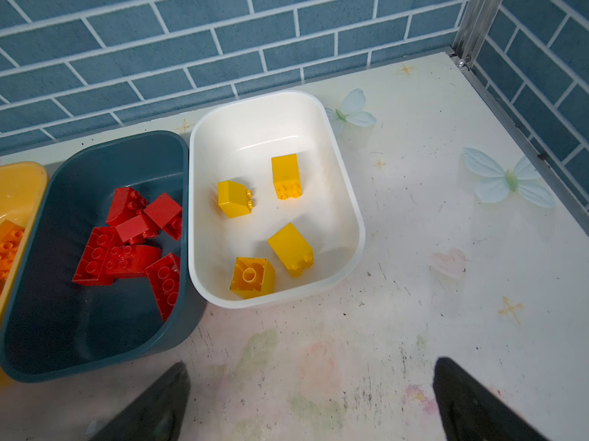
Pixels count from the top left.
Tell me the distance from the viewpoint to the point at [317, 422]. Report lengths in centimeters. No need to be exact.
22
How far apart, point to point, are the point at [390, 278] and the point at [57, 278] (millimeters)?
359
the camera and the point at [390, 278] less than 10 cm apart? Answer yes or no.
no
